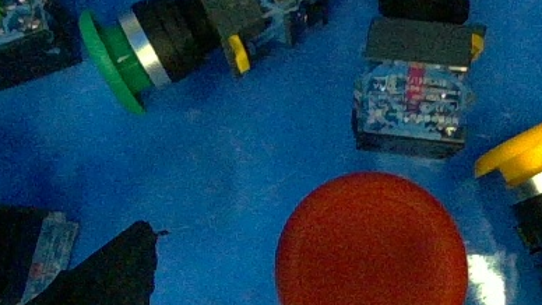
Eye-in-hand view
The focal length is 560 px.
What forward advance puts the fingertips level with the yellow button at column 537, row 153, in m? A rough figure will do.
0.06 meters
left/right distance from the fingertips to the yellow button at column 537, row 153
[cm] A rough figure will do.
Right: 5 centimeters
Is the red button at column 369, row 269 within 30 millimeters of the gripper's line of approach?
Yes
